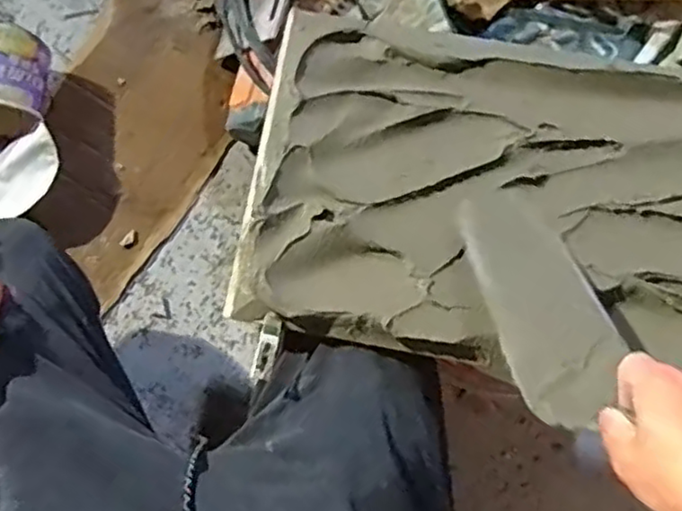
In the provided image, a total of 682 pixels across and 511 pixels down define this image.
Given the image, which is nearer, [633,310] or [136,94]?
[633,310]

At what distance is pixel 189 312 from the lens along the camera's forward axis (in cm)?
82.2

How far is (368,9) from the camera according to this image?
34.77 inches

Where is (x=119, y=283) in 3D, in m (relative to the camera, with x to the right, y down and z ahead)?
(-0.283, 0.036, 0.822)

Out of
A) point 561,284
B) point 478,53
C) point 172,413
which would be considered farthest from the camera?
point 172,413

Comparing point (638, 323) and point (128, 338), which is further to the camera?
point (128, 338)

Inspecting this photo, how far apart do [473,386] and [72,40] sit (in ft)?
2.330

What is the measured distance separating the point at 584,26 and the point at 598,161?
0.417 meters

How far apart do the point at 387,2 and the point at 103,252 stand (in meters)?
0.492

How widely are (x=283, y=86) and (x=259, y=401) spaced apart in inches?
11.11

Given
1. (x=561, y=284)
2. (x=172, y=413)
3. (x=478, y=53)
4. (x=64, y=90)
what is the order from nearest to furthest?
(x=561, y=284), (x=478, y=53), (x=172, y=413), (x=64, y=90)

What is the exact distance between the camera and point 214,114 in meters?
0.877

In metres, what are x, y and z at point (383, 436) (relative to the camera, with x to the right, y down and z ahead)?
(0.031, 0.138, 0.511)

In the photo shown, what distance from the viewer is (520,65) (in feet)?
1.994

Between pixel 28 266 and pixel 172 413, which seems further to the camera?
pixel 172 413

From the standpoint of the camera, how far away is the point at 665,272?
0.563 meters

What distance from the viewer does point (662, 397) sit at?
39.8cm

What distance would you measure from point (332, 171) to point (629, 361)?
0.893 feet

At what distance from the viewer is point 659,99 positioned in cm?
59.8

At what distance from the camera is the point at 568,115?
59.5cm

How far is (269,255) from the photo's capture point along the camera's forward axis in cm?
54.9

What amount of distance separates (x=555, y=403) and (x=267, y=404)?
22.7cm

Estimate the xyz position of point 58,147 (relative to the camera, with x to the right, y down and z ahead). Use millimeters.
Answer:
(-361, -137, 819)
